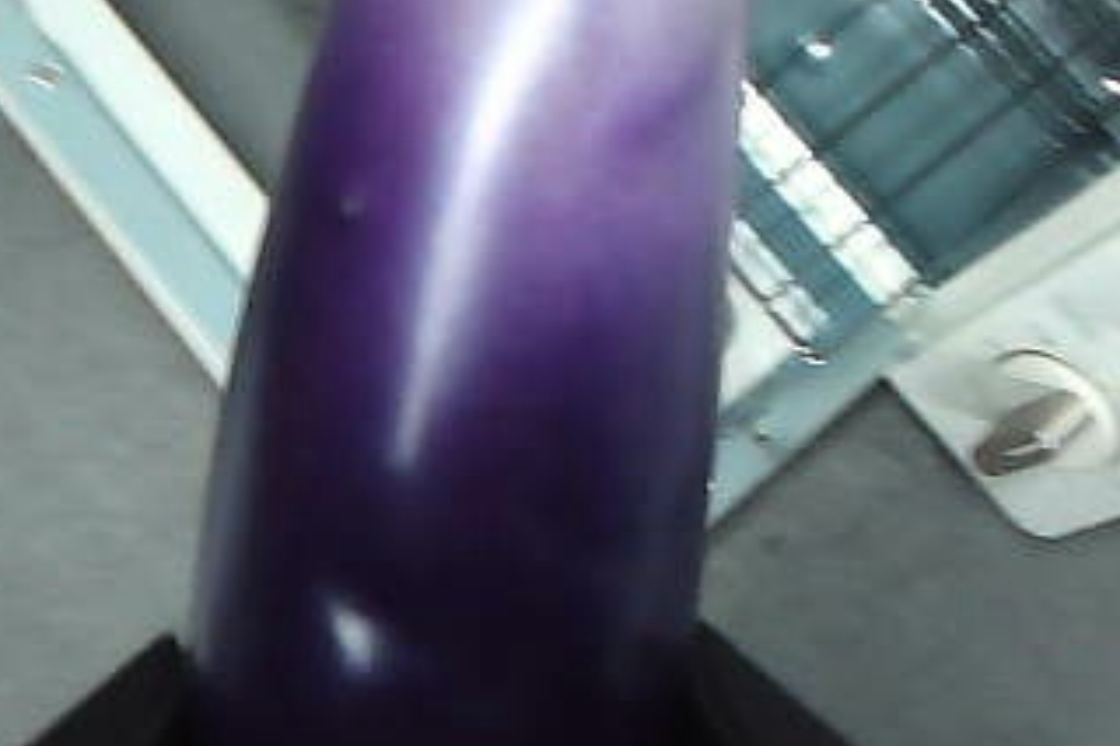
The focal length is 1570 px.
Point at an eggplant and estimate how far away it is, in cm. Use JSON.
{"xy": [484, 450], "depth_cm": 9.1}
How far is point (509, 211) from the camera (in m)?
0.092
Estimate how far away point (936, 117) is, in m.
0.413
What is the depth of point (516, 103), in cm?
9.3
